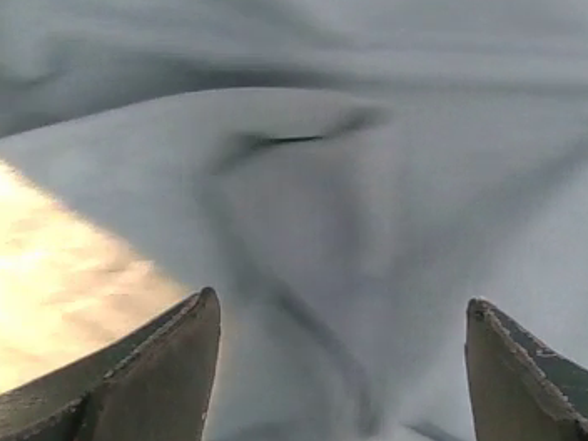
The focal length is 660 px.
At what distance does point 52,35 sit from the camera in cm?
20.8

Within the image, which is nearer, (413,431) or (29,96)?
(29,96)

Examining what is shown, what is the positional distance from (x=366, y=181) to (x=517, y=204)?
6.6cm

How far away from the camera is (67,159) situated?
221 millimetres

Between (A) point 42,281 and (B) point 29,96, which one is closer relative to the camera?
(B) point 29,96

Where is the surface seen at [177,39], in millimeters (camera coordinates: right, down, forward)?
(-37, -58, 215)

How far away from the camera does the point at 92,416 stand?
0.086 metres

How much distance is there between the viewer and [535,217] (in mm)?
262

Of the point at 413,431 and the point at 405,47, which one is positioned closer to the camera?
the point at 405,47

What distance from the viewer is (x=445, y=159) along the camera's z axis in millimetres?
246

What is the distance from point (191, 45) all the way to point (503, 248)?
0.477 feet

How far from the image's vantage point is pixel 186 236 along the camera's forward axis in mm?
238

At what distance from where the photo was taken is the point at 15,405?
0.088 metres

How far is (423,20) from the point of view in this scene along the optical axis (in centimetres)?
22.6

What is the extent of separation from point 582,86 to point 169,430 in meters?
0.207

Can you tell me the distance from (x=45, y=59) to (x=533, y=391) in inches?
7.06

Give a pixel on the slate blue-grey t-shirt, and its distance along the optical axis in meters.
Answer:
(503, 79), 0.239 meters

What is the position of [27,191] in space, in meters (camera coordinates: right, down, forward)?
(-0.086, -0.009, 0.223)
